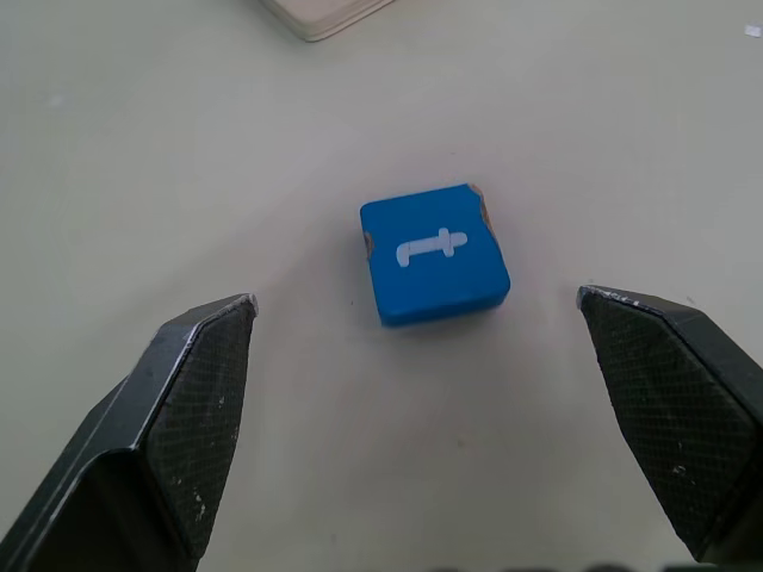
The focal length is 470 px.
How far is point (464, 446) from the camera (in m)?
0.096
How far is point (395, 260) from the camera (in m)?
0.105
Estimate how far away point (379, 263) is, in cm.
10.5
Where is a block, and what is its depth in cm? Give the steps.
Location: (434, 253)
Endpoints: (368, 267), (497, 243)
Apparent size = √((497 - 368)² + (267 - 243)²) = 131 px
True size ≈ 2.9 cm
Depth = focal length · true size / apparent size = 470 · 2.9 / 131 = 10.4 cm
